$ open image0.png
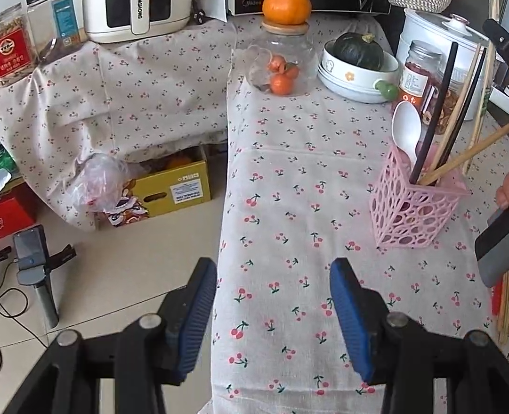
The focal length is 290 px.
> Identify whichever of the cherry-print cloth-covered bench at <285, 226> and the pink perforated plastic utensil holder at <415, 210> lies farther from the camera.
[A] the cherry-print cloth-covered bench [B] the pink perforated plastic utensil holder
A
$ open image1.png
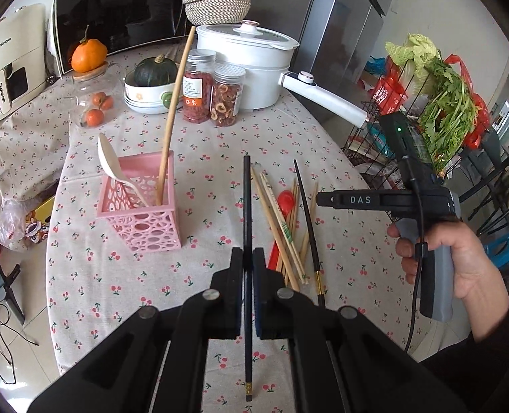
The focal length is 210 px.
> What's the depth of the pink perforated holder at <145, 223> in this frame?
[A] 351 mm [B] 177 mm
B
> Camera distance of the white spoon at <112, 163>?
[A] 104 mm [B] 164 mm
B
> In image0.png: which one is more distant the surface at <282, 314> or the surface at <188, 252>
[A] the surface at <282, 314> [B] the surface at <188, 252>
B
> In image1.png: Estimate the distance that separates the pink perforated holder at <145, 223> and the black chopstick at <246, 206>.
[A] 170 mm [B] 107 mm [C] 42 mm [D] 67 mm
B
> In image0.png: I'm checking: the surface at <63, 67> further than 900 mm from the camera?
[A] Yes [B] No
B
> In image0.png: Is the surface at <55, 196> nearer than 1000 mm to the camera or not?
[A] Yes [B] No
A
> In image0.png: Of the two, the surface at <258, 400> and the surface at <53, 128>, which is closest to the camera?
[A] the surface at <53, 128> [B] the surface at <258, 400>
B
